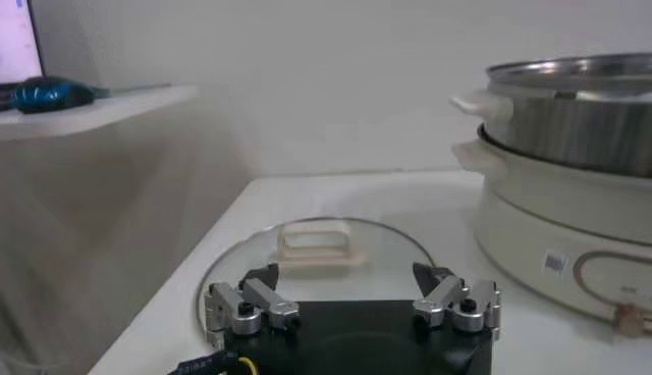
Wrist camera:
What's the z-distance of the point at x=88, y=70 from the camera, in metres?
0.691 m
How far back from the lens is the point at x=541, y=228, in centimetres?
31.6 cm
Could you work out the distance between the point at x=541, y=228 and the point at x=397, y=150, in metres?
0.414 m
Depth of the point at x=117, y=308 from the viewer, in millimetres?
943 mm
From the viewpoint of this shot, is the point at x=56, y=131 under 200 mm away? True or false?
false
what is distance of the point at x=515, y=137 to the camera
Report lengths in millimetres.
319 mm
